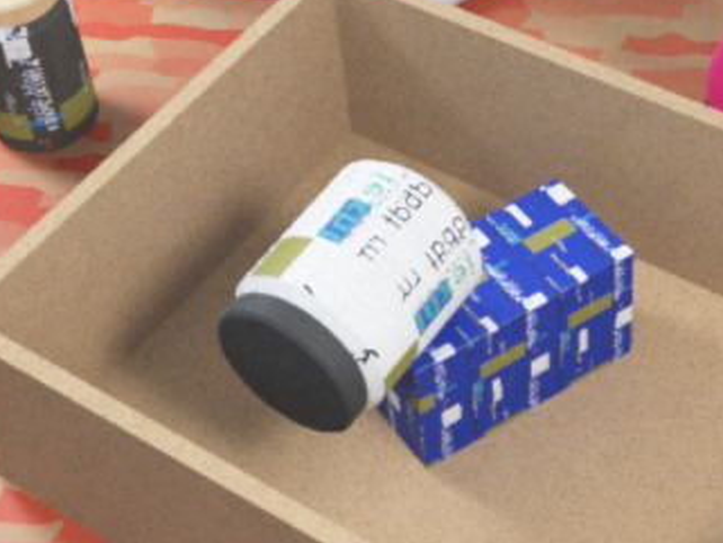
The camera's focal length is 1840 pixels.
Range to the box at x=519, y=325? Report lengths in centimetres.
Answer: 86.7 cm.
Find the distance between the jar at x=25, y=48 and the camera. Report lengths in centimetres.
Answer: 101.7 cm.
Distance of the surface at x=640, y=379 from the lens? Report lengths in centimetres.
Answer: 92.7 cm.
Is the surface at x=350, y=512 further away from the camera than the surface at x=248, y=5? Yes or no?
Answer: No.
